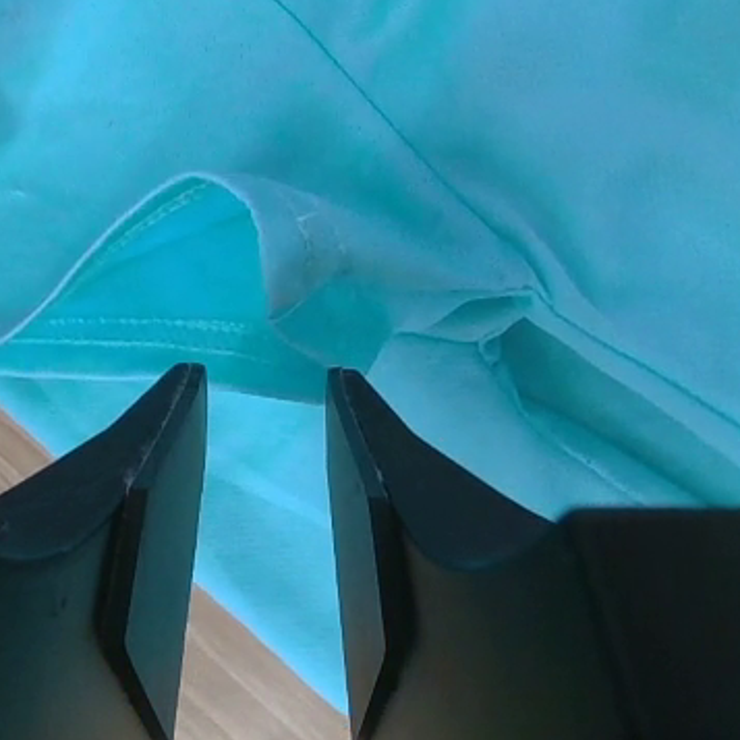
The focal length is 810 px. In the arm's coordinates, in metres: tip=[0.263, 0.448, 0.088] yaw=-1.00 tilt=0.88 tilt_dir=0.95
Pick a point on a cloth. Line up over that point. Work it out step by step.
Cloth: at (519, 106)
Going straight down, the gripper lands at: (313, 368)
Gap right in the picture ~ 0.038 m
Gap up in the picture ~ 0.057 m
Picture right, in the arm's axes = (cos(yaw), sin(yaw)) = (cos(-1.00), sin(-1.00)) = (0.540, -0.841)
Picture up, in the arm's axes = (-sin(yaw), cos(yaw)) = (0.841, 0.540)
Move = gap right * picture right + gap up * picture up = 0.038 * (0.540, -0.841) + 0.057 * (0.841, 0.540) = (0.068, -0.001) m
Goal = tip + move = (0.263, 0.448) + (0.068, -0.001) = (0.331, 0.447) m
Distance to move = sqrt(0.068**2 + (-0.001)**2) = 0.068 m
Lined up to begin with (within 0.02 m)? 0.068 >= 0.02, so no
